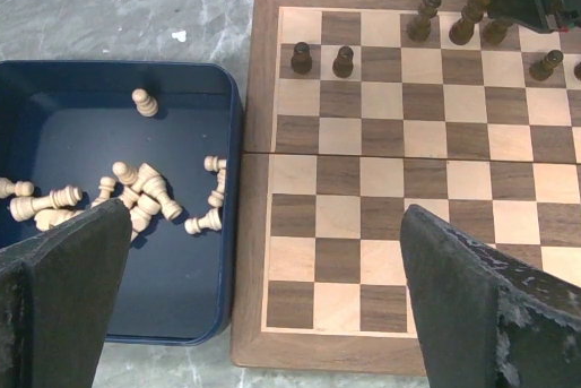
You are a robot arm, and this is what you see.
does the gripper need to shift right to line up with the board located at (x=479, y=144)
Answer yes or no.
Yes.

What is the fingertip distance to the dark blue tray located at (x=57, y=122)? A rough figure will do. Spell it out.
Two hundred ninety-nine millimetres.

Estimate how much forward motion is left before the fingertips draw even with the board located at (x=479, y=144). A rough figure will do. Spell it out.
One hundred forty-seven millimetres.

